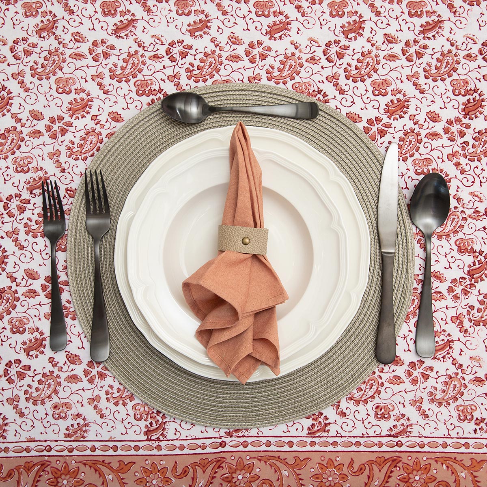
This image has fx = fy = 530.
is the woven round placemat located at x=184, y=382 thinner than 20 centimetres across No.
What does the white charger plate located at x=199, y=243 measure across (cm)? 27.6 centimetres.
Edge to edge, how wide is the terracotta linen napkin located at x=238, y=281 (cm)? 10.2 centimetres.
how big is the terracotta linen napkin located at x=238, y=281 lengthwise
I need it in cm. 26.9 centimetres.
Estimate the actual length of the dinner knife located at x=387, y=253. I need it in cm. 24.6 centimetres.
